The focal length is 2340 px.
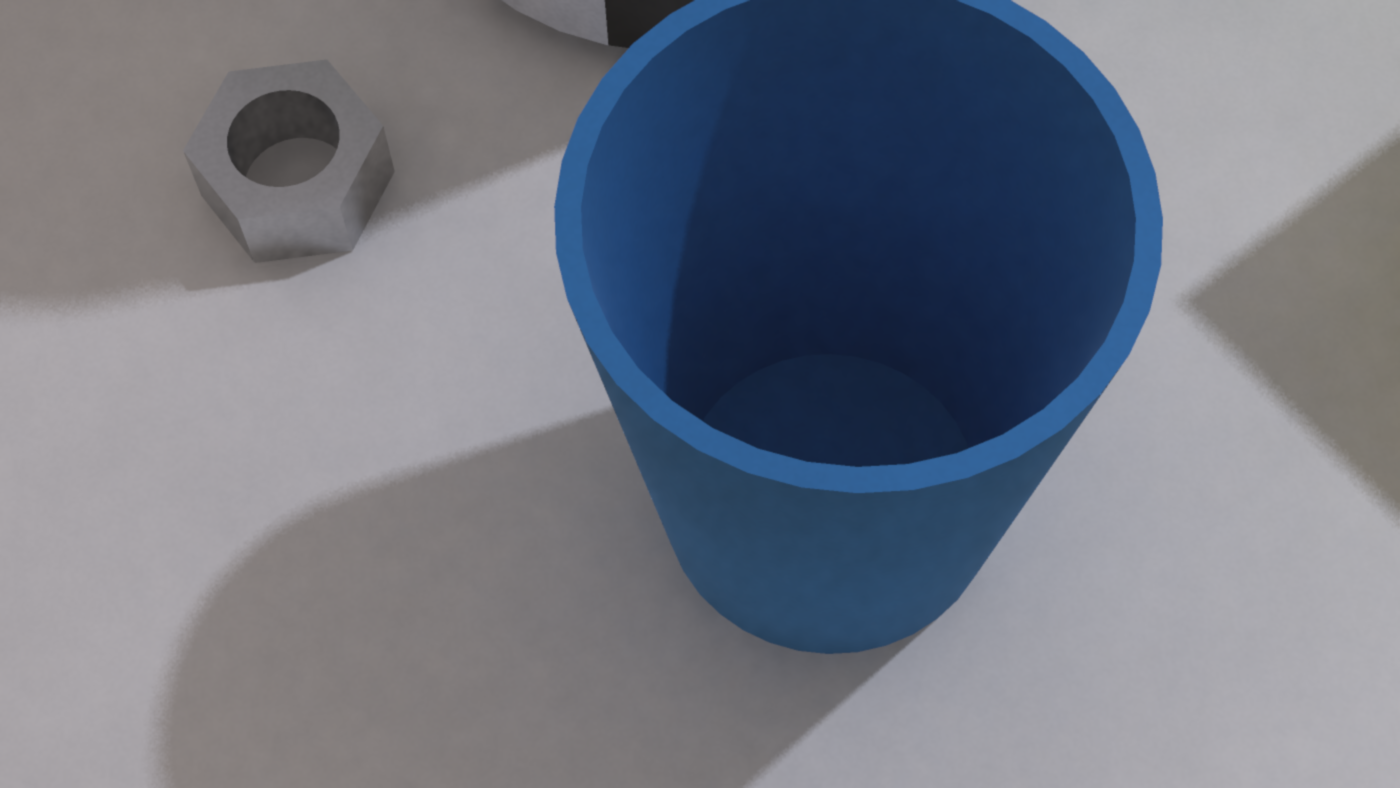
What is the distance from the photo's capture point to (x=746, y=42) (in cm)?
27.9

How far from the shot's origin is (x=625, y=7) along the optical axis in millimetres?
351

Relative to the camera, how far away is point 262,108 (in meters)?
0.352

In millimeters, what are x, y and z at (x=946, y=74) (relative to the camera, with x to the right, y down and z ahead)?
(30, -39, 284)

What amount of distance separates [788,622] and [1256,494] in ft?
0.242

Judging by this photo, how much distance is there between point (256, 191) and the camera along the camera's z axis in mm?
342

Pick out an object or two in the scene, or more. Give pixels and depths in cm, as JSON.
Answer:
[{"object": "cup", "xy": [852, 291], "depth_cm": 32.7}]

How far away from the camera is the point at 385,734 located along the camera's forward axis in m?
0.321

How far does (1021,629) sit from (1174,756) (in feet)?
0.088

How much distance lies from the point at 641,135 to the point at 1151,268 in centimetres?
6.2

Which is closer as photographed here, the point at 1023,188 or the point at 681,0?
the point at 1023,188

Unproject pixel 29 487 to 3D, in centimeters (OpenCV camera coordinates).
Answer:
(-9.7, 1.3, 33.7)

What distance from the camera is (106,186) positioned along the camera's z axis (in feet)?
1.176

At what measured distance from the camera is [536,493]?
33.6 centimetres

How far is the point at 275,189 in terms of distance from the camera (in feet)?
1.122

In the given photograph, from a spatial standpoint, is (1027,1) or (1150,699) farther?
(1027,1)

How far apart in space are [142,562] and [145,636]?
0.037 feet
